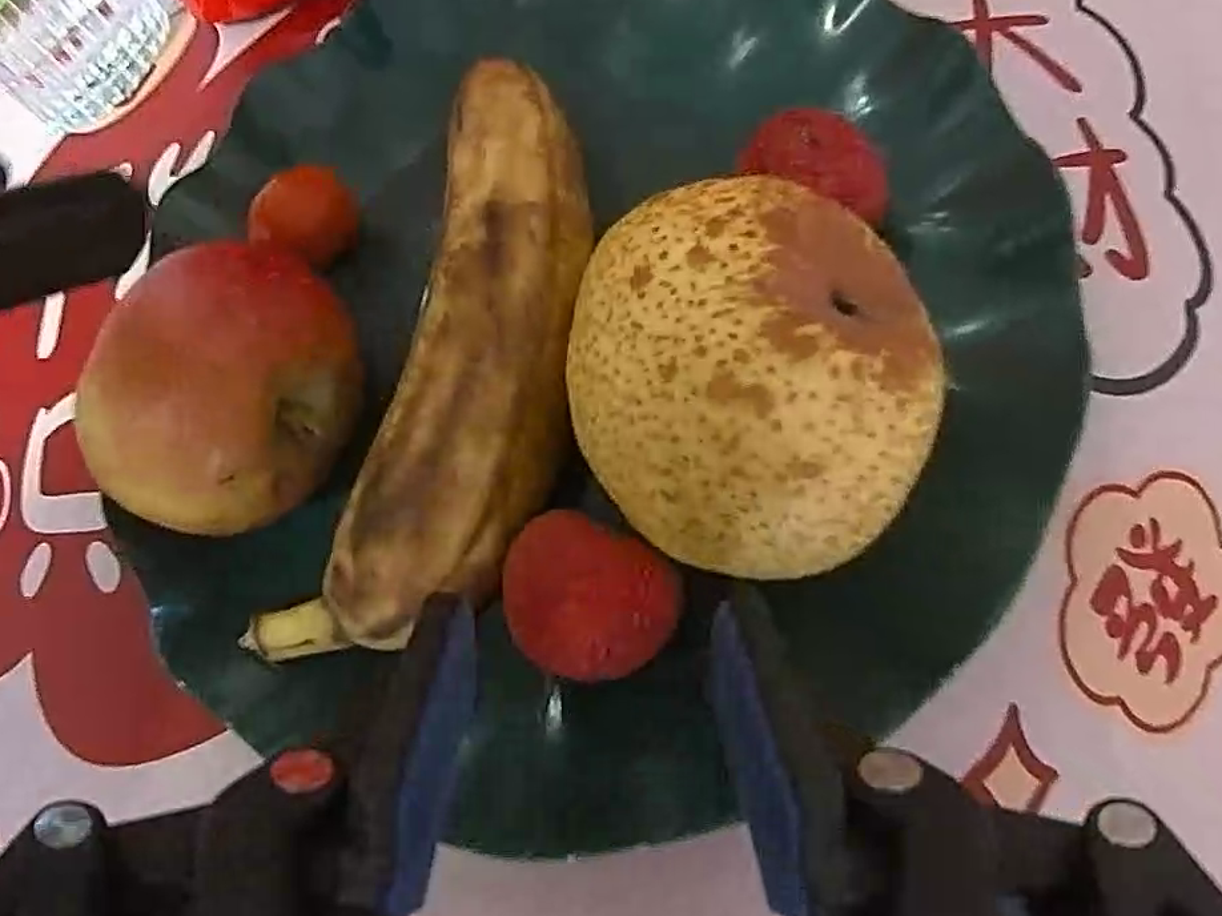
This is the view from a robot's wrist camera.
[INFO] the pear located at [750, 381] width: 2.5 inches
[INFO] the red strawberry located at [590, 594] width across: 1.3 inches
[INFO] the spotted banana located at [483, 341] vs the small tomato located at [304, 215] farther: the small tomato
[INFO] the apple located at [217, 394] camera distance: 5.7 inches
